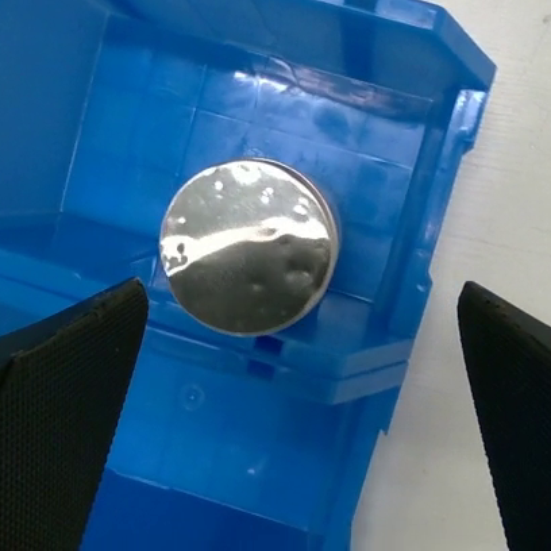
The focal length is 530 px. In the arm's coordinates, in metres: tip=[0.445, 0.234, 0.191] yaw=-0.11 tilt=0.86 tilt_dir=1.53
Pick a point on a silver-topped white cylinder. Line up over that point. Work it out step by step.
Silver-topped white cylinder: at (250, 247)
Spot straight below the gripper: (308, 285)
Offset right in the image ≈ -0.018 m
Offset up in the image ≈ 0.012 m
Image right, in the arm's axes = (cos(yaw), sin(yaw)) = (cos(-0.11), sin(-0.11)) = (0.994, -0.110)
Image up, in the arm's axes = (-sin(yaw), cos(yaw)) = (0.110, 0.994)
Move = offset right * image right + offset up * image up = -0.018 * (0.994, -0.110) + 0.012 * (0.110, 0.994) = (-0.017, 0.014) m
Target = tip + move = (0.445, 0.234) + (-0.017, 0.014) = (0.428, 0.248) m
Length of the move = sqrt((-0.017)^2 + 0.014^2) = 0.022 m
Already lined up (within 0.02 m)? 0.022 >= 0.02, so no
